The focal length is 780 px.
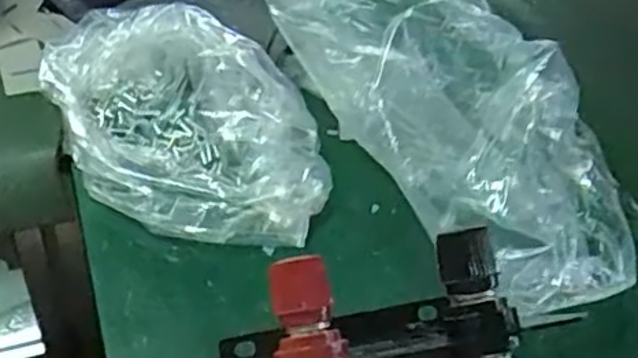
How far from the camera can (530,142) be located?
1.308ft

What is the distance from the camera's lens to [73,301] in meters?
0.51

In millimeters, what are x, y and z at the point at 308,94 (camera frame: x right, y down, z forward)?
(-6, -48, 443)

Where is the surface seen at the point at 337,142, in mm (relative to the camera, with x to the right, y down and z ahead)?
(10, -21, 446)

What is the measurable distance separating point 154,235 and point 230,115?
3.25 inches

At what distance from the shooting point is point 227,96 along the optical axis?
43.6 centimetres

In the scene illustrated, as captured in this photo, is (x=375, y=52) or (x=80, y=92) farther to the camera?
(x=80, y=92)

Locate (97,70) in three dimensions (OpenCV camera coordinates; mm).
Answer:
(-129, -64, 447)

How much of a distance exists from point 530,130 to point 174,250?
186mm

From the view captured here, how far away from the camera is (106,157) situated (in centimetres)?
40.4

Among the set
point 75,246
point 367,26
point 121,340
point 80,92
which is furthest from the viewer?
point 75,246

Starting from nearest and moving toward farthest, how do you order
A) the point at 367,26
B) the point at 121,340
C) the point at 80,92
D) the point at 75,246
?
1. the point at 121,340
2. the point at 367,26
3. the point at 80,92
4. the point at 75,246

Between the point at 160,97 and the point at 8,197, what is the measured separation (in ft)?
0.35

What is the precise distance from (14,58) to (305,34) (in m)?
0.18

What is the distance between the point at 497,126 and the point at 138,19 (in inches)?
8.37

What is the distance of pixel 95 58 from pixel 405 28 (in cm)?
18.7

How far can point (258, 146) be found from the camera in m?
0.41

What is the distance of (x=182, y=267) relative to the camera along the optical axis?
373 millimetres

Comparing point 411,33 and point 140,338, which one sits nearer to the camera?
point 140,338

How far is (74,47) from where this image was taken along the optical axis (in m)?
0.44

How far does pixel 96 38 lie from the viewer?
451mm

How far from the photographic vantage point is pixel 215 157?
1.360 ft
